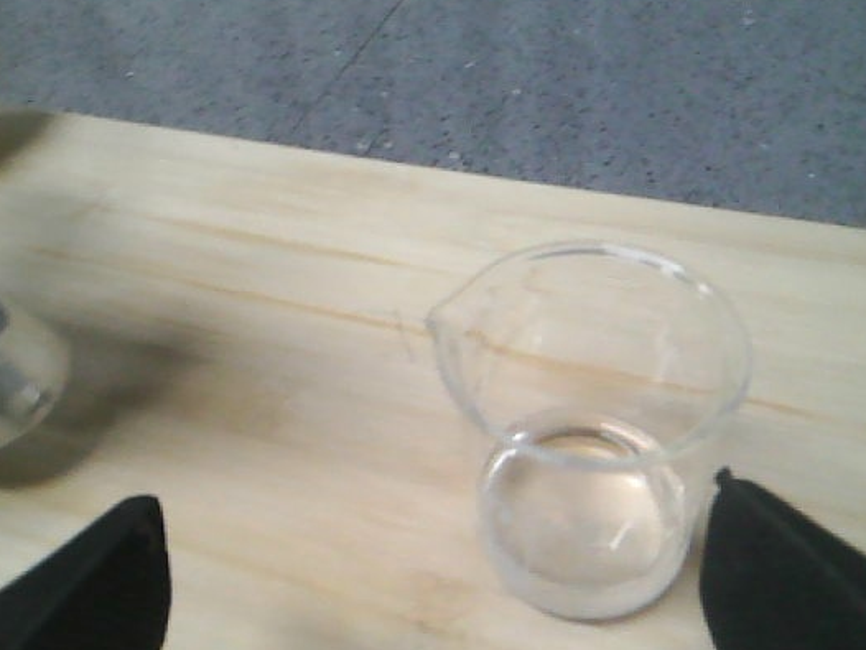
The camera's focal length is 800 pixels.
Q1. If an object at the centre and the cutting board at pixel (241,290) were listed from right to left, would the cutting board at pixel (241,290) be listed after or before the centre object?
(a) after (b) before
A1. a

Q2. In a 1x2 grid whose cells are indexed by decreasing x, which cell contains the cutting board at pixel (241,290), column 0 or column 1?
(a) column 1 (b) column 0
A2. a

